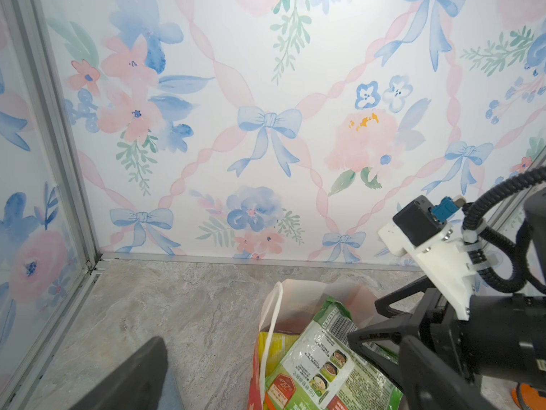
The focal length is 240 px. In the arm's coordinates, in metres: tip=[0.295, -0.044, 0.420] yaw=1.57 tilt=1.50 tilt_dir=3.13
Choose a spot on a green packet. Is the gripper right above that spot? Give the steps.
Green packet: at (323, 383)
Spot straight below the gripper: below the image
Offset right in the image ≈ 0.085 m
Offset up in the image ≈ 0.080 m
Image right, in the arm's axes = (cos(yaw), sin(yaw)) = (cos(1.57), sin(1.57)) = (0.001, 1.000)
Image up, in the arm's axes = (-sin(yaw), cos(yaw)) = (-1.000, 0.001)
Move = offset right × image right + offset up × image up = 0.085 × (0.001, 1.000) + 0.080 × (-1.000, 0.001) = (-0.080, 0.085) m
New position = tip + move = (0.295, -0.044) + (-0.080, 0.085) = (0.215, 0.041) m
Distance to move = √((-0.080)² + 0.085²) = 0.117 m
Lined up (within 0.02 m)? 0.117 ≥ 0.02, so no
